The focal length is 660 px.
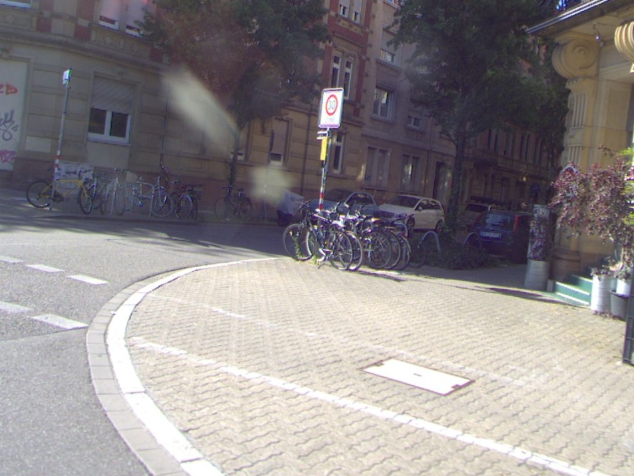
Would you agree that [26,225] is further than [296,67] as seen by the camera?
No

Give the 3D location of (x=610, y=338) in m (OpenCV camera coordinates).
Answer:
(3.43, 1.12, 7.60)

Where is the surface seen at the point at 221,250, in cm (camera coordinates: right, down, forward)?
(-189, 23, 1328)

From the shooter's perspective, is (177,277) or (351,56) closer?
(177,277)

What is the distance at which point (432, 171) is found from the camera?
38555 millimetres

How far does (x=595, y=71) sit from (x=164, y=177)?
15.8 m

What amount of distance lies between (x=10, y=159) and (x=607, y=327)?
1767 cm

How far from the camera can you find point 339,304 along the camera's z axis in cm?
834

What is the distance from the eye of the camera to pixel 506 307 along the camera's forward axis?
911 cm

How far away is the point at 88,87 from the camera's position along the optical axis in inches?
806

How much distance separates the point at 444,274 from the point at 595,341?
5614 millimetres

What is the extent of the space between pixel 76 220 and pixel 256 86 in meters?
8.35

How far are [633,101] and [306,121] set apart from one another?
1945cm

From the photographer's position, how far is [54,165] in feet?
65.1

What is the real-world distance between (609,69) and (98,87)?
1585 centimetres

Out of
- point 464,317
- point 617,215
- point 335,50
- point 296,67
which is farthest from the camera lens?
point 335,50

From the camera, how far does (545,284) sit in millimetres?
11267

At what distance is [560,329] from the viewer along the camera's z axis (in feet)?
26.2

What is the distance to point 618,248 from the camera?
9.40 meters

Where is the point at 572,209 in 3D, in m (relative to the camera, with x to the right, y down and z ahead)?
(3.64, -0.39, 9.19)

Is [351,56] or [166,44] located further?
[351,56]

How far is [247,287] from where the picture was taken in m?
8.92

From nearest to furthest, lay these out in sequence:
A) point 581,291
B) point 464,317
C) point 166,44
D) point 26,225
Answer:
point 464,317 → point 581,291 → point 26,225 → point 166,44
